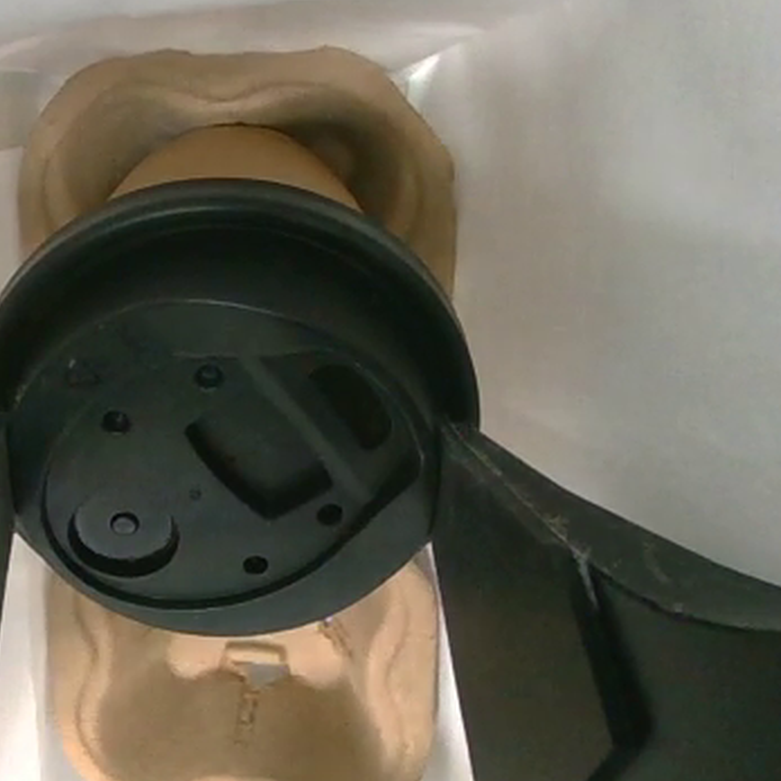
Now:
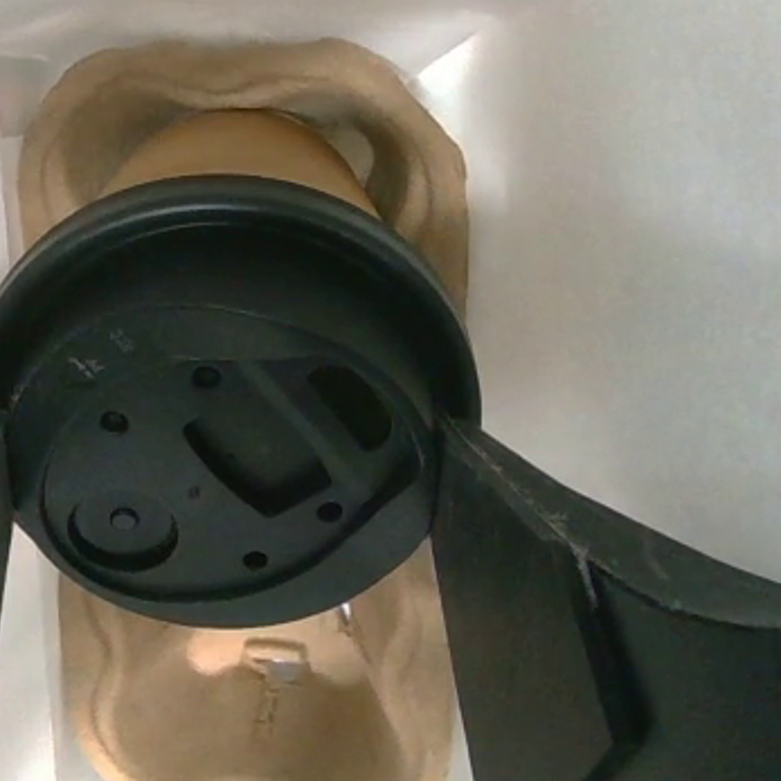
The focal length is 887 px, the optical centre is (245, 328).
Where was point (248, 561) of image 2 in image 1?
moved
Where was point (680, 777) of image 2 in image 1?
on the gripper
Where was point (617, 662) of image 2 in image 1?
on the gripper
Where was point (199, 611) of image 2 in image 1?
moved
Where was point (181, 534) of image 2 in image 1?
moved
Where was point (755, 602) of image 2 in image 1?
on the gripper
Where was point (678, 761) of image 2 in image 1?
on the gripper
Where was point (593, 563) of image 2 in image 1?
on the gripper
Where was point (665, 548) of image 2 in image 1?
on the gripper
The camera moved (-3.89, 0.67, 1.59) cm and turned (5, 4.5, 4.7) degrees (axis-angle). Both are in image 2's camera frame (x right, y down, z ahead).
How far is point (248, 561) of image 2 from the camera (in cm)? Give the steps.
Same point in image 1: it moved, so can't triangulate
Depth ≈ 15.1 cm
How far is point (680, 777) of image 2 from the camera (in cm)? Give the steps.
Same point in image 1: it moves with the camera, so can't triangulate
Depth ≈ 6.7 cm
